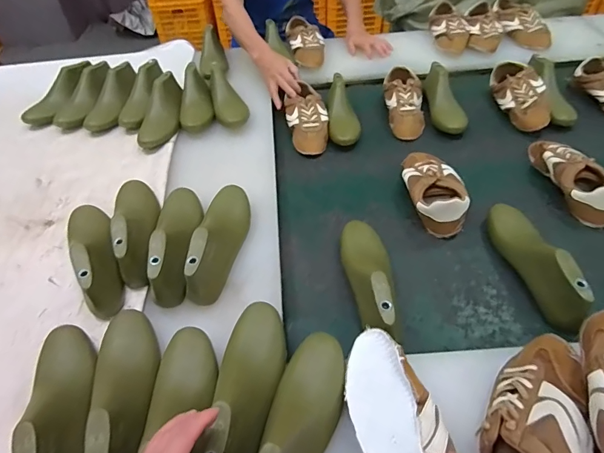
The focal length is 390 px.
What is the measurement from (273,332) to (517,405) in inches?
12.29

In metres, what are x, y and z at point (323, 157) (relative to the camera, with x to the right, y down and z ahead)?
(0.052, -0.168, 0.965)

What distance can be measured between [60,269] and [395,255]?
61.6 centimetres

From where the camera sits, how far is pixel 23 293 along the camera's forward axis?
0.670 meters

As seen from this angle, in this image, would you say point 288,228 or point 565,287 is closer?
point 565,287

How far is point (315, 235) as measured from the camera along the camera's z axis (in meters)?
0.795

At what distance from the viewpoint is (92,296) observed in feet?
2.013

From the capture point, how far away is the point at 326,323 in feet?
2.147

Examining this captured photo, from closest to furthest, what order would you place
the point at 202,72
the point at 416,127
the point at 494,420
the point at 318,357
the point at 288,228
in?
the point at 494,420, the point at 318,357, the point at 288,228, the point at 416,127, the point at 202,72

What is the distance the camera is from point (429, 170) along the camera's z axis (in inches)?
31.90

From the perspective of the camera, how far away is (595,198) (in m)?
0.748

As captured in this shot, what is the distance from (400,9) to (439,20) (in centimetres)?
18.8

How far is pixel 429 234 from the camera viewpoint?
782 millimetres

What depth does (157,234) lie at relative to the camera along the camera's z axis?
62.3 cm

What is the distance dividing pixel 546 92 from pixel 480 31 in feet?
1.104

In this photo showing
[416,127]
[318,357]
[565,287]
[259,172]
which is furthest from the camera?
[416,127]

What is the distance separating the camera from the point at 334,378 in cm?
52.0

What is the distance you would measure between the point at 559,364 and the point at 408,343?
0.192m

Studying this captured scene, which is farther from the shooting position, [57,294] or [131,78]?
[131,78]

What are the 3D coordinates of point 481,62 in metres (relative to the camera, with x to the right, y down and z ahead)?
(0.503, -0.460, 1.130)

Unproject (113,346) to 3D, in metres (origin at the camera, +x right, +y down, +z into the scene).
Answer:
(-0.266, 0.169, 0.545)

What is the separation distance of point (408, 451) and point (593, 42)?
137.9 cm
